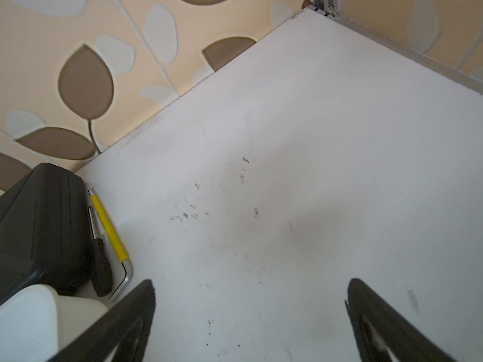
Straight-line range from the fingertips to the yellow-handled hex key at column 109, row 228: 259 millimeters.
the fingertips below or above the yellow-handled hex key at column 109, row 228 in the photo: Below.
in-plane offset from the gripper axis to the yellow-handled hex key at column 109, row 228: Left: 190 millimeters / down: 91 millimeters.
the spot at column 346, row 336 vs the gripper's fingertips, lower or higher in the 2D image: Lower.
